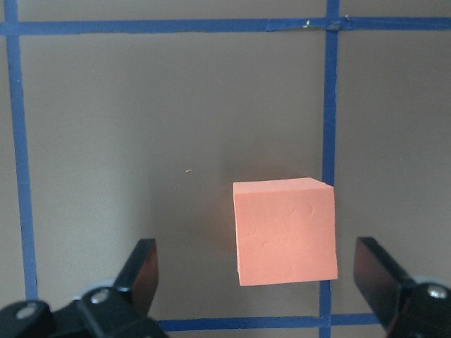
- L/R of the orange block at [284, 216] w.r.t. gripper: right
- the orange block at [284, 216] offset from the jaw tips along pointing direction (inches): 2
